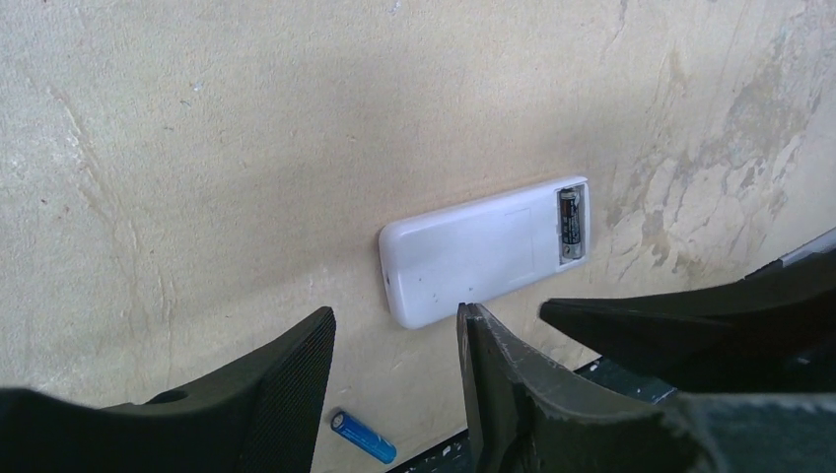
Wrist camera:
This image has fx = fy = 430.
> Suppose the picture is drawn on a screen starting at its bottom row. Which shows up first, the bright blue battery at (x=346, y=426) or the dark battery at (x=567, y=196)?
the bright blue battery
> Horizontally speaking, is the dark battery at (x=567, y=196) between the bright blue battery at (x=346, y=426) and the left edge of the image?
no
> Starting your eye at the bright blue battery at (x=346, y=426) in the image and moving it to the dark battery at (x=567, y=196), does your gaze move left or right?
right
